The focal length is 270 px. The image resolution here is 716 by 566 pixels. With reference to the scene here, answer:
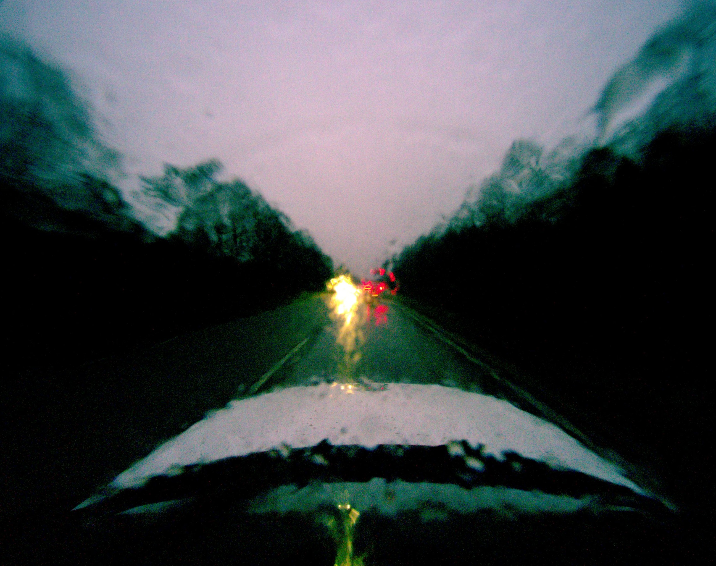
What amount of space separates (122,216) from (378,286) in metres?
16.9

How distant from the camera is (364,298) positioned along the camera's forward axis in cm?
2294

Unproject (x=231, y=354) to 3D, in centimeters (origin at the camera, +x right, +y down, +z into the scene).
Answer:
(-293, 160, 596)

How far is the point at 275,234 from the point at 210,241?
1477 cm

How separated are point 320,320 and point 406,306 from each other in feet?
24.4

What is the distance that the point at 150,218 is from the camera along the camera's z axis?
14899mm

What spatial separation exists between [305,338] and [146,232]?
1232cm

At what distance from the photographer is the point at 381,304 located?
22.8 m

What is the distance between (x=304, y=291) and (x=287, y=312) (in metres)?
25.0

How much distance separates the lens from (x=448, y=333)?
8350mm

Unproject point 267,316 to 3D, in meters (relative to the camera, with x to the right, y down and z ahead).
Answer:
(-4.49, 1.61, 12.64)

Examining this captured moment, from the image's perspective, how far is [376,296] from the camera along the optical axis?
898 inches

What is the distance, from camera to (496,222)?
2159 cm

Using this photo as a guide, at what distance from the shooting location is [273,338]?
7.54 m

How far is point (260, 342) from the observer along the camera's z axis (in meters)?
7.04

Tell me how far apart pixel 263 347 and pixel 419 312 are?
8620mm

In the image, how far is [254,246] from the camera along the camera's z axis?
23481 mm

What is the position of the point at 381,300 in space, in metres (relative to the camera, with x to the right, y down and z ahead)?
(1.56, 1.61, 22.85)
